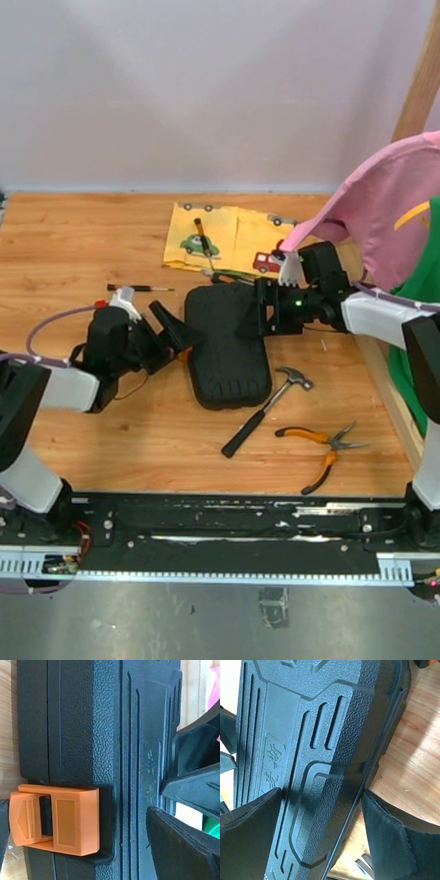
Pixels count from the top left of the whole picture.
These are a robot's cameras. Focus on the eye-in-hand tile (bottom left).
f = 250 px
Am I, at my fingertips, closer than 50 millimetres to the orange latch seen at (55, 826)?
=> yes
